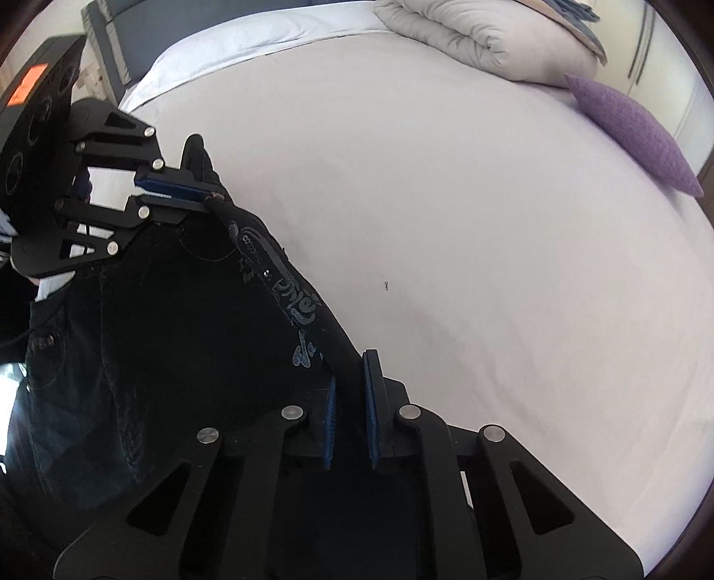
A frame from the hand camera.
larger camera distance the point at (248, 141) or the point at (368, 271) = the point at (248, 141)
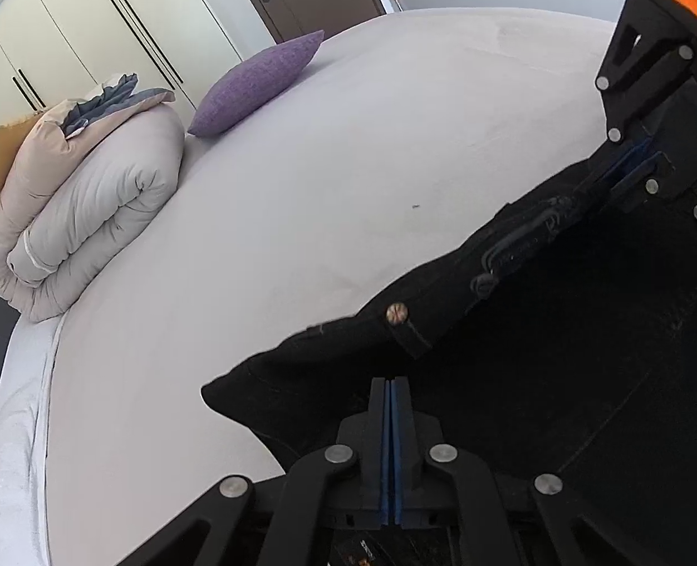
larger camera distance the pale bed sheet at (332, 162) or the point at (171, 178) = the point at (171, 178)
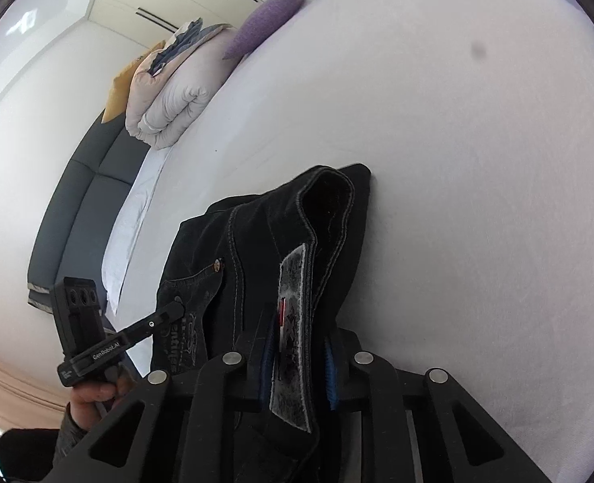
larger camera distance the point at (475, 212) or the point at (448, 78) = the point at (448, 78)
